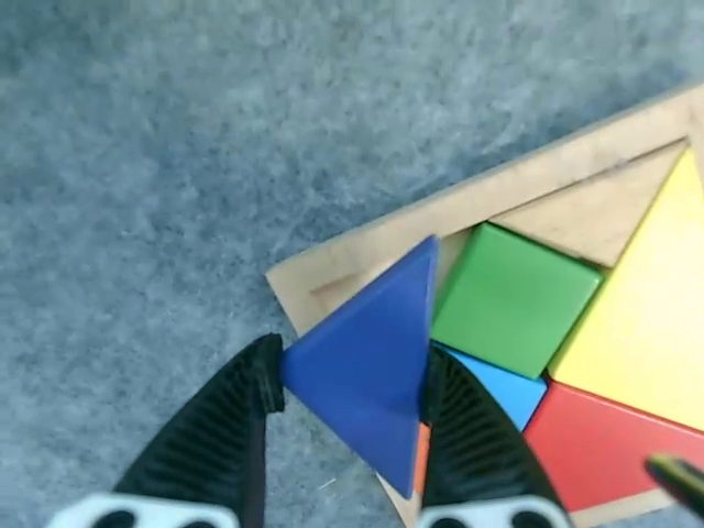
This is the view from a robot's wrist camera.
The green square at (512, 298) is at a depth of five inches.
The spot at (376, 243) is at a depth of five inches.
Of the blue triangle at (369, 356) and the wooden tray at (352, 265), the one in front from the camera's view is the blue triangle.
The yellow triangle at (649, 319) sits five inches from the camera.
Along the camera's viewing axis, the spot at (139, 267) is six inches out.
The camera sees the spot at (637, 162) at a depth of five inches.
